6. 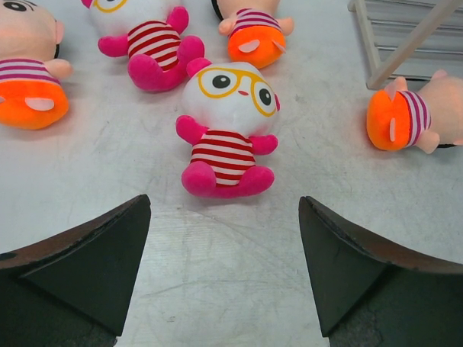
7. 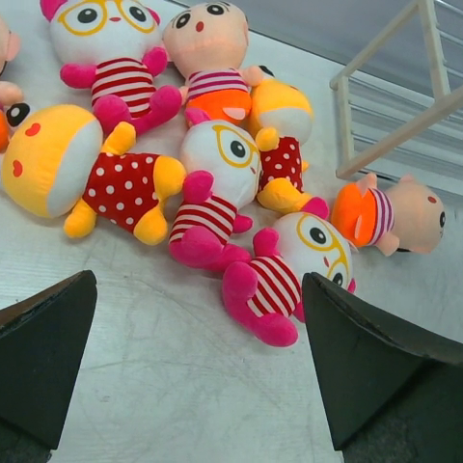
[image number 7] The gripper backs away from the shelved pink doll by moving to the right.
